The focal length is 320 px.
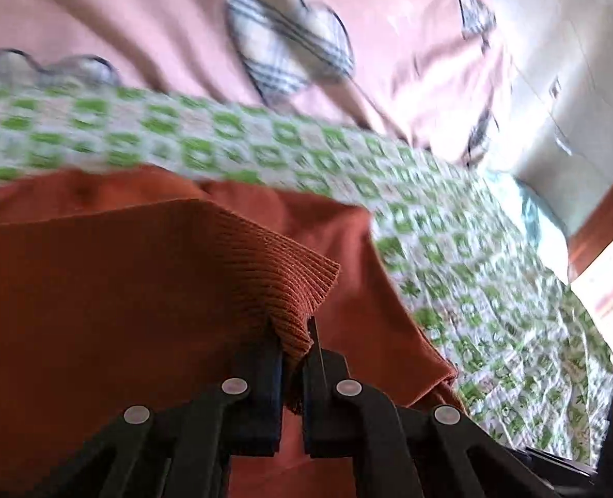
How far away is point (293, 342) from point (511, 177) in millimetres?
1612

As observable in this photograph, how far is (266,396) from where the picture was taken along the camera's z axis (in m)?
0.071

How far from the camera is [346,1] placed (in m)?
0.321

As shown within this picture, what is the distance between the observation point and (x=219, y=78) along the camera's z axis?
1.113 ft

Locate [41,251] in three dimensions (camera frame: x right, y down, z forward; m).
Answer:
(-0.137, 0.002, 0.123)

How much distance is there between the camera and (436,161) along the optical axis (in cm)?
59.2

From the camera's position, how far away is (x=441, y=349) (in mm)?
297

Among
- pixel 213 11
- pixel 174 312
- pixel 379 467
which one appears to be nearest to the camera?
pixel 379 467

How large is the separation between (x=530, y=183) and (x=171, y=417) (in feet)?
6.510

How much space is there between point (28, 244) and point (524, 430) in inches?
18.21

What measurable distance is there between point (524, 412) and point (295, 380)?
1.152ft

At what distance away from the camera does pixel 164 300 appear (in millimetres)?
126

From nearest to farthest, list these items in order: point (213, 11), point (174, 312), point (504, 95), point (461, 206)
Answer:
point (174, 312) → point (213, 11) → point (461, 206) → point (504, 95)

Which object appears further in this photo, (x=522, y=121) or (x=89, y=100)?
(x=522, y=121)

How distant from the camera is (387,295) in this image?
0.959 ft

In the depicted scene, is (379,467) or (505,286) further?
(505,286)

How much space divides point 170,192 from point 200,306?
0.155m

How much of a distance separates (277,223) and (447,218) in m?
0.309

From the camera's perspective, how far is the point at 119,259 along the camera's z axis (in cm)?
12.9

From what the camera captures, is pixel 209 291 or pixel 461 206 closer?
pixel 209 291

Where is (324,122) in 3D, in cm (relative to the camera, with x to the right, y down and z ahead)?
(2.7, -18.8, 45.0)

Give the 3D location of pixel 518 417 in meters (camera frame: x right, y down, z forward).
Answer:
(0.241, 0.190, 0.263)

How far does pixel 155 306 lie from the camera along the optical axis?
0.125 metres
